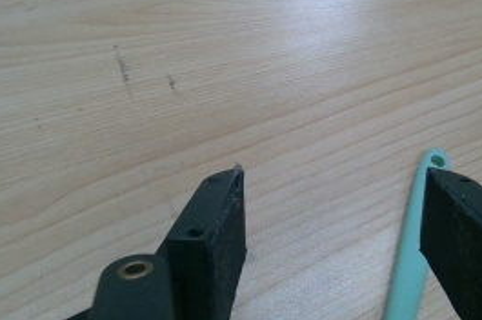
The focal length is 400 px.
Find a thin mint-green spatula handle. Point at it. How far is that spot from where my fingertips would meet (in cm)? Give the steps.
Where the fingertips would meet: at (327, 202), depth ≈ 11.4 cm
Thin mint-green spatula handle: at (408, 277), depth ≈ 16.0 cm
Ahead = object depth − fingertip depth = 16.0 − 11.4 = 4.6 cm
Right of the fingertips ≈ 3.7 cm
Down from the fingertips ≈ 3.3 cm
Distance = √(ahead² + right² + down²) = √(4.6² + 3.7² + 3.3²) = 6.8 cm
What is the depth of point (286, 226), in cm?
16.8
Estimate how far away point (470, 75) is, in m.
0.233
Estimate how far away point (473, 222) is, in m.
0.079
